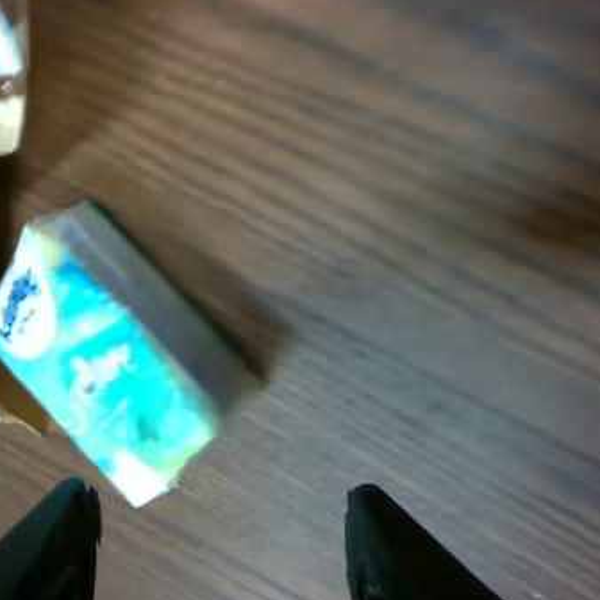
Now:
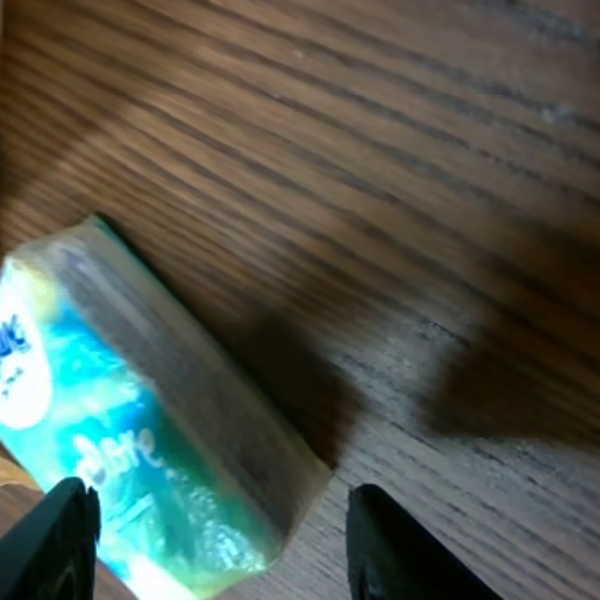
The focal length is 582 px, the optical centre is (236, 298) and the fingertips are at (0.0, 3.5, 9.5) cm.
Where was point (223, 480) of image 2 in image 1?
[180, 375]
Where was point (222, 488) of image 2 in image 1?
[179, 380]
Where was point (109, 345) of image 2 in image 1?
[98, 283]
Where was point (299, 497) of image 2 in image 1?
[236, 395]
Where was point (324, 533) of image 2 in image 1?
[258, 437]
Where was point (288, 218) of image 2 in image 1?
[223, 196]
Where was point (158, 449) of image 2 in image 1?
[133, 357]
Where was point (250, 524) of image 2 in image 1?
[198, 404]
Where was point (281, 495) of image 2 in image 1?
[222, 389]
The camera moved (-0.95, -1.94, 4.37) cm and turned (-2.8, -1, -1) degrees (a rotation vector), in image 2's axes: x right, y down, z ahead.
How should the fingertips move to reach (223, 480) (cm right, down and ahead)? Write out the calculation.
In image 1: (180, 375)
Lens distortion: small
Without the rotation = (180, 375) rotated by (2.8, 1, 1) degrees = (189, 345)
Disparity in y = 345 - 480 = -135 px
Pixels from centre = 345 - 298 = 47 px
Depth = (focal length * move down - pixels from centre * move ahead) / disparity = (582 * (-1.94) - 47 * 4.37) / (-135) = (-1129.08 - 205.39) / (-135) = -1334.47 / (-135) = 9.9 cm
Right of the camera = (x - centre x) * depth / focal length = (223 - 236) * 9.9 / 582 = -0.2 cm
Down from the camera = (y - centre y) * depth / focal length = (480 - 298) * 9.9 / 582 = 3.1 cm
From the fingertips = (right, down, depth) - fingertips = (-0.2, 3.1, 9.9) - (0.0, 3.5, 9.5) = (-0.2, -0.4, 0.4) cm
Between the fingers? maybe
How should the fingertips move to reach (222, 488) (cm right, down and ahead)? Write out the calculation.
In image 1: (179, 380)
Lens distortion: small
Without the rotation = (179, 380) rotated by (2.8, 1, 1) degrees = (188, 350)
Disparity in y = 350 - 488 = -138 px
Pixels from centre = 350 - 298 = 52 px
Depth = (focal length * move down - pixels from centre * move ahead) / disparity = (582 * (-1.94) - 52 * 4.37) / (-138) = (-1129.08 - 227.24) / (-138) = -1356.32 / (-138) = 9.8 cm
Right of the camera = (x - centre x) * depth / focal length = (222 - 236) * 9.8 / 582 = -0.2 cm
Down from the camera = (y - centre y) * depth / focal length = (488 - 298) * 9.8 / 582 = 3.2 cm
From the fingertips = (right, down, depth) - fingertips = (-0.2, 3.2, 9.8) - (0.0, 3.5, 9.5) = (-0.2, -0.3, 0.3) cm
Between the fingers? yes
